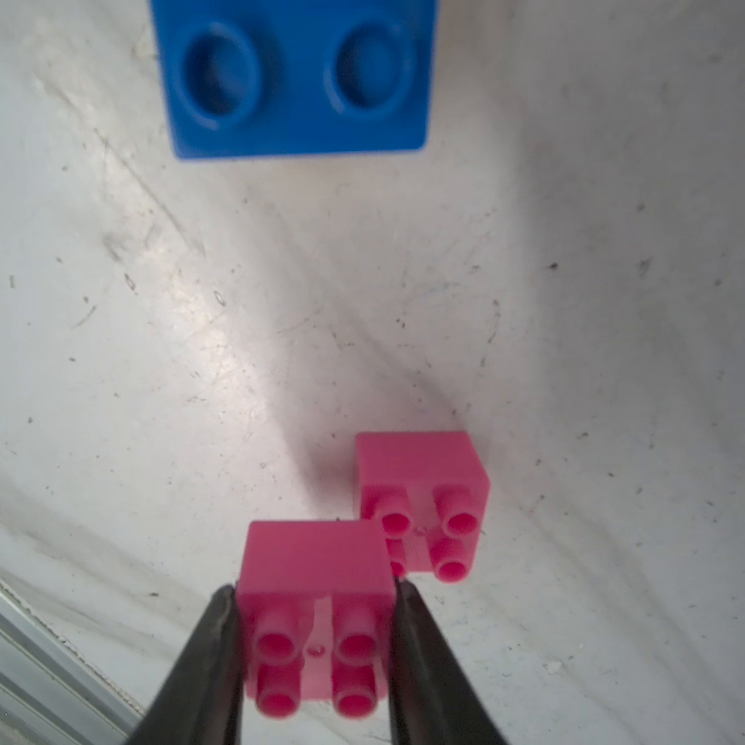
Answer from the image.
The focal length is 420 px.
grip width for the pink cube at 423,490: 3 centimetres
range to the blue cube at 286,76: 5 centimetres
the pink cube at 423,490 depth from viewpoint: 10 centimetres
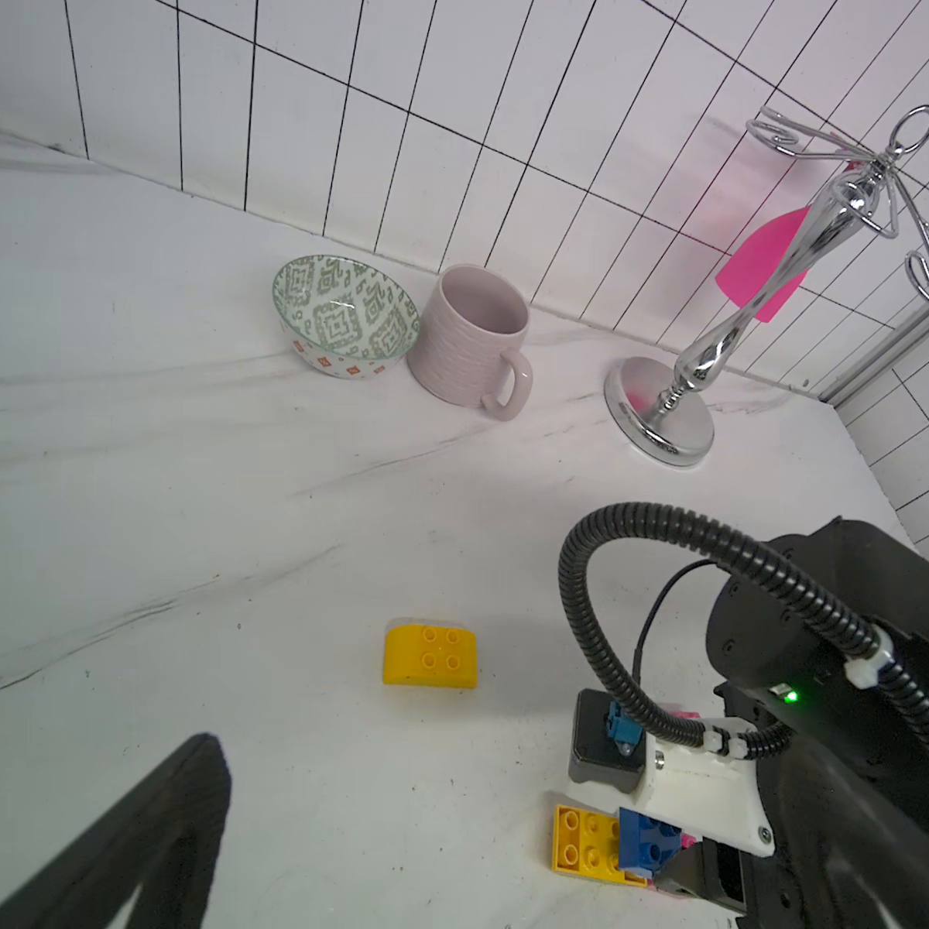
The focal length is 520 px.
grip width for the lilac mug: 9 centimetres
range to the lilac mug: 45 centimetres
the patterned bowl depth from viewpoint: 46 centimetres
